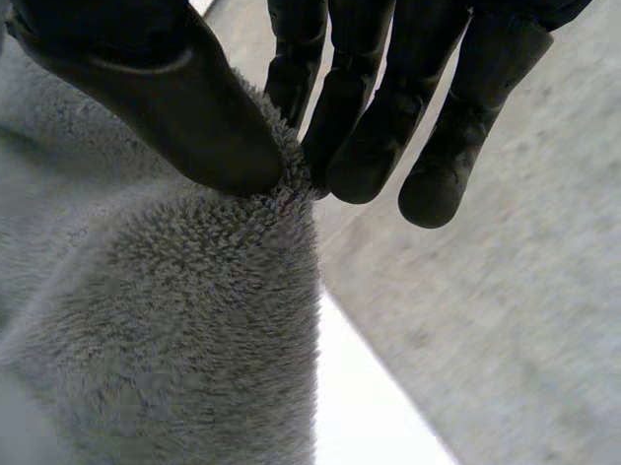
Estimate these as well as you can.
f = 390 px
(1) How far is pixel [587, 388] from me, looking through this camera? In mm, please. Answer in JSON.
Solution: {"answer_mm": 466}
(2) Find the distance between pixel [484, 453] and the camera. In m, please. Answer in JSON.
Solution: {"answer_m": 0.513}
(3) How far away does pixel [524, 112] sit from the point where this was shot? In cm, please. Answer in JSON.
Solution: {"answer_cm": 52.2}
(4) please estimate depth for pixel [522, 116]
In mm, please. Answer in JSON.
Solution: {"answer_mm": 523}
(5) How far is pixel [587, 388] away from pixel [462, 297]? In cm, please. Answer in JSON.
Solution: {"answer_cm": 17.2}
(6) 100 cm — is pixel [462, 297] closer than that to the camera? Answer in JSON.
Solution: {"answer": true}
